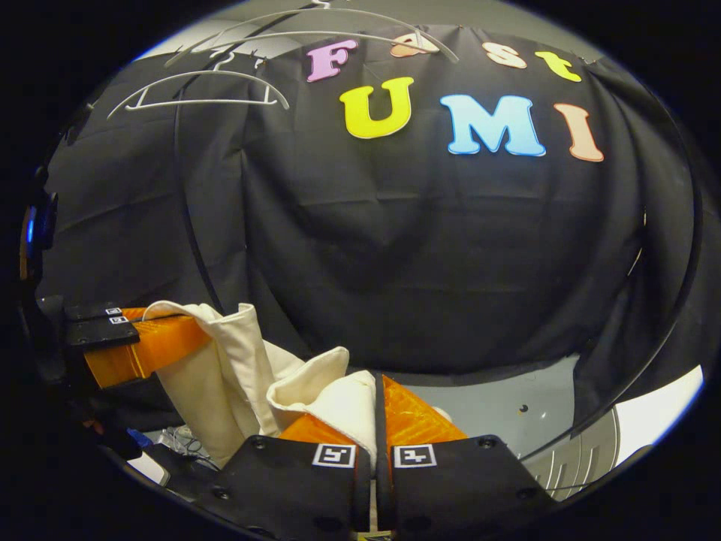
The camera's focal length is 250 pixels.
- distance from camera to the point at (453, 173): 26 in
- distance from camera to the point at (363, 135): 28 in
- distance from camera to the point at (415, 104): 24 in
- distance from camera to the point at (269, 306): 40 in
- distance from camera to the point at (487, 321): 30 in
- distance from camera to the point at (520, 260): 26 in
